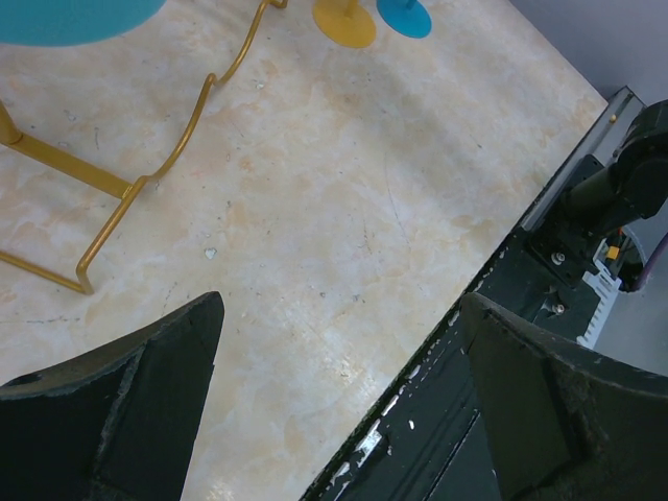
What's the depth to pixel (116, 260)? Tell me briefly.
That's 274 mm.
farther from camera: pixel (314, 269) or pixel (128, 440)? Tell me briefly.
That would be pixel (314, 269).
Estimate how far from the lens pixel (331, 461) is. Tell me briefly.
Roughly 276 mm from the viewpoint.
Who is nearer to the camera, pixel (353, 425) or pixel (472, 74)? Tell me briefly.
Pixel (353, 425) is closest.
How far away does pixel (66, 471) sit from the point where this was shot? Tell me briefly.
That's 68 mm.
